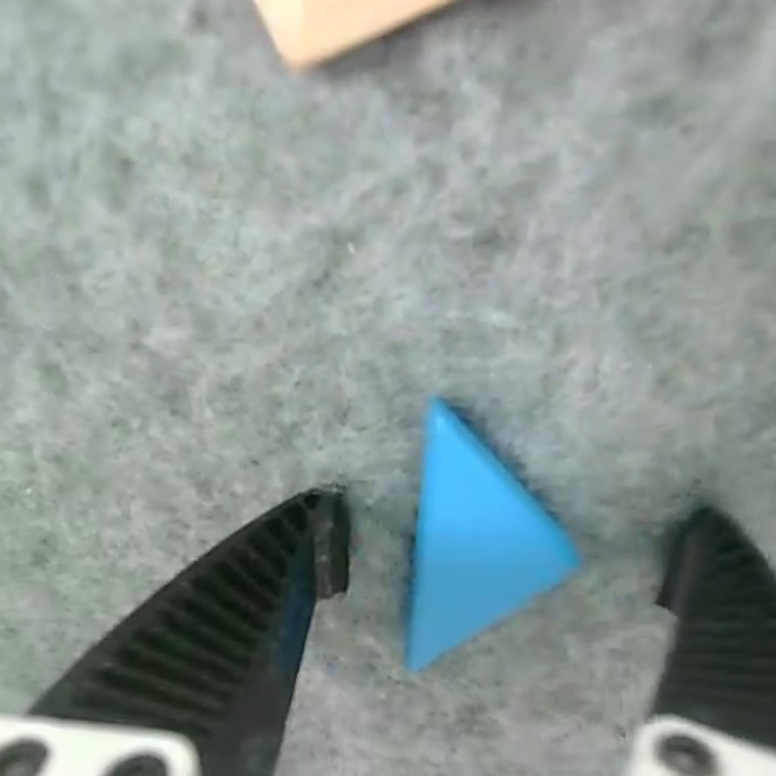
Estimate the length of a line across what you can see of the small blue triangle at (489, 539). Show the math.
True size ~ 2.5 cm
Endpoints: (415, 533), (575, 548)
Size in the image = sqrt((575 - 415)**2 + (548 - 533)**2) = 161 px
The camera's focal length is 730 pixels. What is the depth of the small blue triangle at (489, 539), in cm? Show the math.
Distance from the camera = focal length * true size / size in the image = 730 * 2.5 / 161 = 11.3 cm
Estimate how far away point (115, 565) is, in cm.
12.3
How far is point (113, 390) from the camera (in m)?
0.11
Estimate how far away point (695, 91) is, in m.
0.09
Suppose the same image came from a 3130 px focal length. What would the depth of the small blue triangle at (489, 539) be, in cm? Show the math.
Distance from the camera = focal length * true size / size in the image = 3130 * 2.5 / 161 = 48.6 cm
